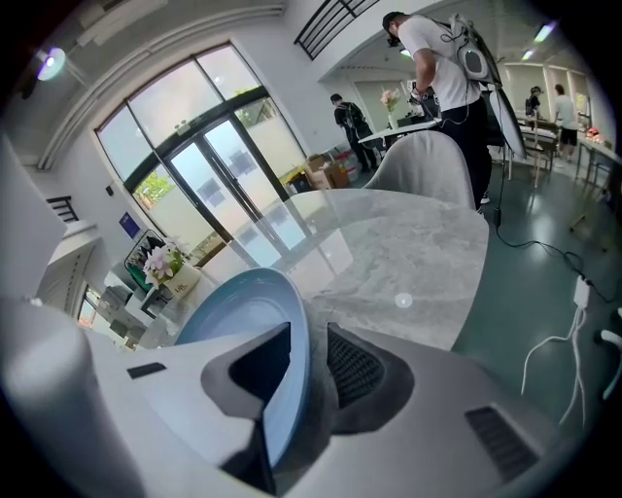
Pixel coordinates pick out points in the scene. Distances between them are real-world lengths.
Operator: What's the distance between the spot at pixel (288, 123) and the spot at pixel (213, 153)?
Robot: 1.661 m
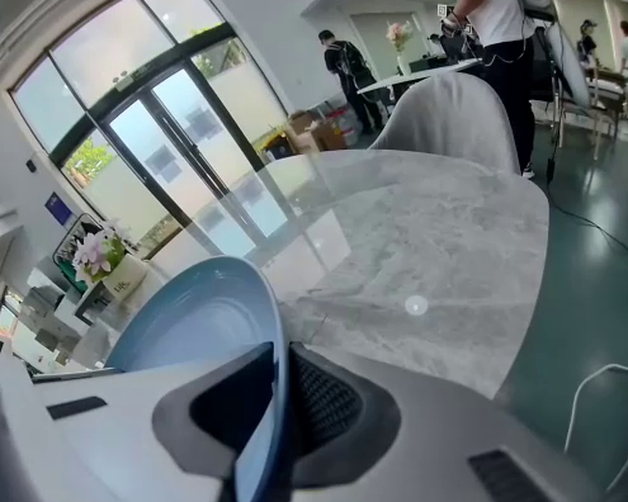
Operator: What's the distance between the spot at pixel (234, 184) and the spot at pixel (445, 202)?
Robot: 3.228 m
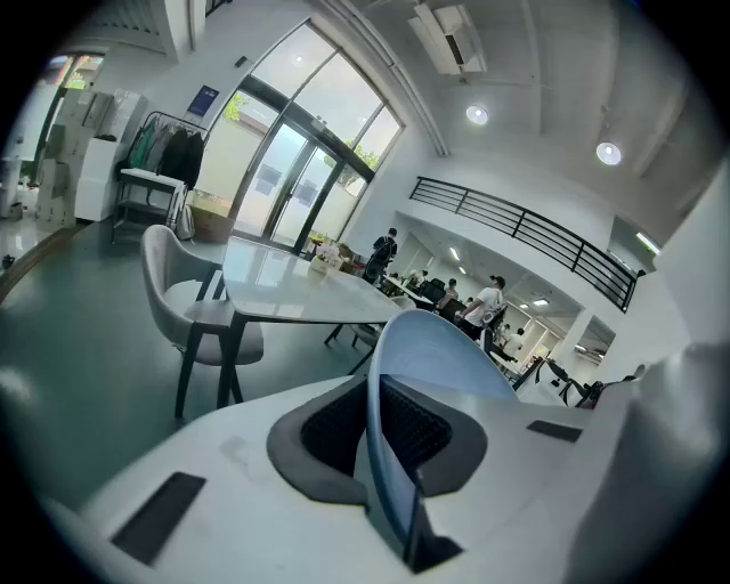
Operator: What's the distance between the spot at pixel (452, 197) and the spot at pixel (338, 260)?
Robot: 3.331 m
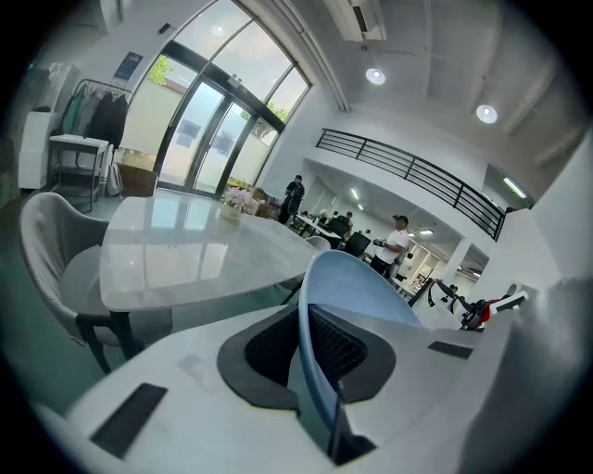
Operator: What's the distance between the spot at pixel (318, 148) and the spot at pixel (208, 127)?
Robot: 3.316 m
